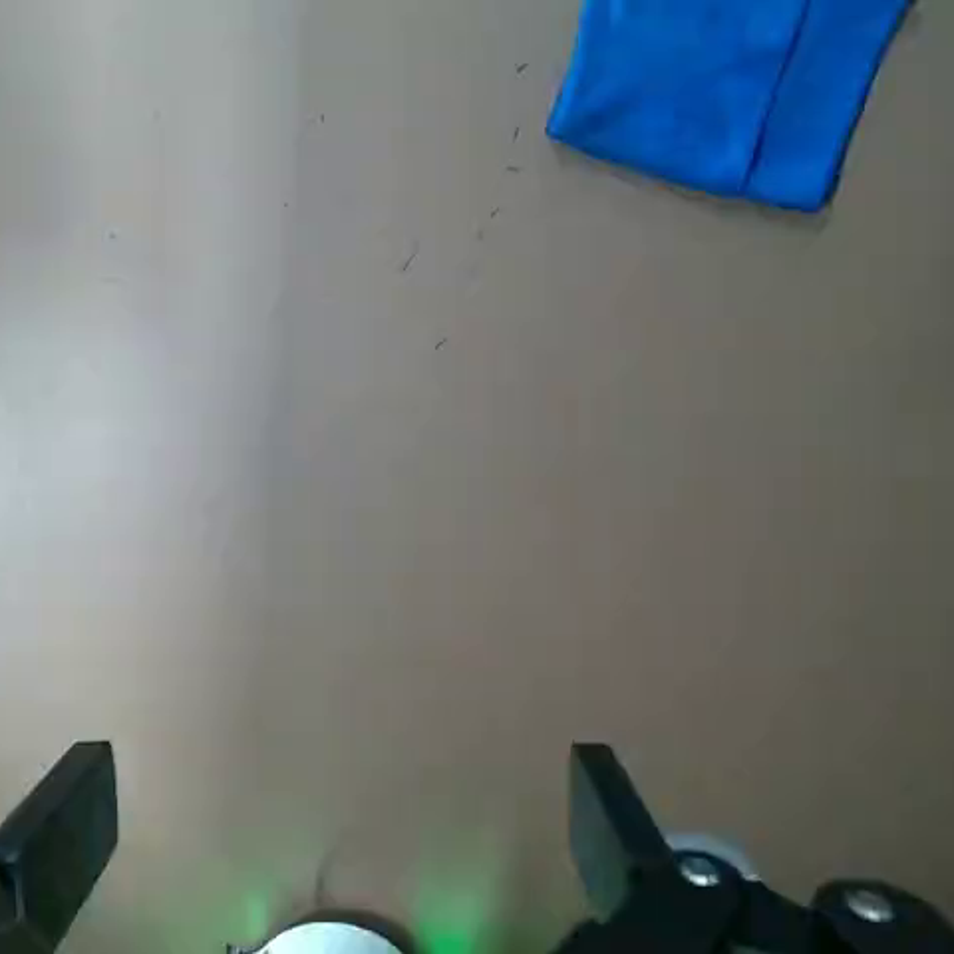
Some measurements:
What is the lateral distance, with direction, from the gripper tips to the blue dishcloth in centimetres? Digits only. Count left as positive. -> -20.2
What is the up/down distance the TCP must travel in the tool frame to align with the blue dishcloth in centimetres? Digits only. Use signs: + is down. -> -24.1
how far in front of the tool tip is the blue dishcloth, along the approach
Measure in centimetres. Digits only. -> 31.6
